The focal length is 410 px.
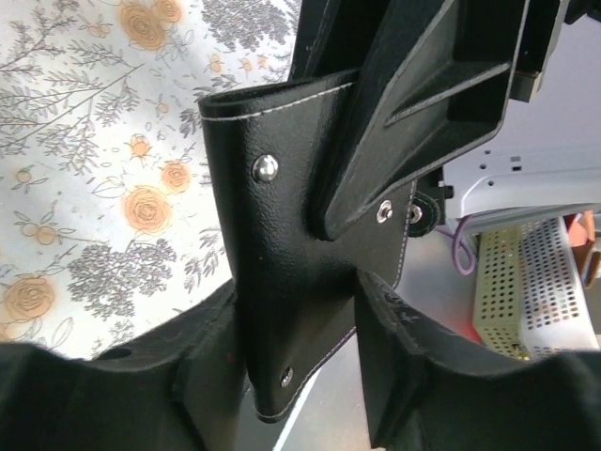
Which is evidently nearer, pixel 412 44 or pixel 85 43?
pixel 412 44

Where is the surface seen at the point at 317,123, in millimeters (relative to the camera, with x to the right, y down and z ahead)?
(4, -25, 100)

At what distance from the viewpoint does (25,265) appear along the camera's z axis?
0.871 feet

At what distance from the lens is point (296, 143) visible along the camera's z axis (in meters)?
0.096

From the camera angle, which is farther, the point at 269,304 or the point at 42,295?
the point at 42,295

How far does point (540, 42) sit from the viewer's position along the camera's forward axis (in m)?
0.131

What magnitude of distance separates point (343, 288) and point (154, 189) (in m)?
0.253

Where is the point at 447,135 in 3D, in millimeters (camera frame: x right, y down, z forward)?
(50, -30, 135)

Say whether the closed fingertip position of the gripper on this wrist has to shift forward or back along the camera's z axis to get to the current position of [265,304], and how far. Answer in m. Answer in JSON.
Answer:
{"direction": "back", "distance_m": 0.041}

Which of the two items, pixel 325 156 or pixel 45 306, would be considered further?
pixel 45 306

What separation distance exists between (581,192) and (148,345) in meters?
0.404

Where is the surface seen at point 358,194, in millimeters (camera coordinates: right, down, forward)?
(16, -9, 115)

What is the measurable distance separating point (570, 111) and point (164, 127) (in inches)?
23.71

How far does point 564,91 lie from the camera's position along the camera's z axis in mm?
596

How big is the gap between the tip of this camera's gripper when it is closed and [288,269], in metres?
0.040

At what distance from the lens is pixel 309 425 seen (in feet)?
1.326

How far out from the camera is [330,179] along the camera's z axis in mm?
106

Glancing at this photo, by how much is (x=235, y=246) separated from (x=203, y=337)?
0.078ft

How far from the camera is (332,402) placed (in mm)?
434

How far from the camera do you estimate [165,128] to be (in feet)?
1.195

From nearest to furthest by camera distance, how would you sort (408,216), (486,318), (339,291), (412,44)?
(412,44) → (339,291) → (408,216) → (486,318)

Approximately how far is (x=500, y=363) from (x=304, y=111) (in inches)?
2.58

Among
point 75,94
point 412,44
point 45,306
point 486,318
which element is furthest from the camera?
point 486,318

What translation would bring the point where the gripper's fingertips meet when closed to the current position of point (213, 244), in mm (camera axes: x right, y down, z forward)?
(-82, -3, 224)

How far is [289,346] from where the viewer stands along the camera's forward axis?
0.401ft

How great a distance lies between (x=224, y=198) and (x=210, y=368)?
0.118ft

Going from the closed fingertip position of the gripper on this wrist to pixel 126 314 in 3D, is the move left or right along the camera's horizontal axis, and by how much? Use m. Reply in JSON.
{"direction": "left", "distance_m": 0.132}
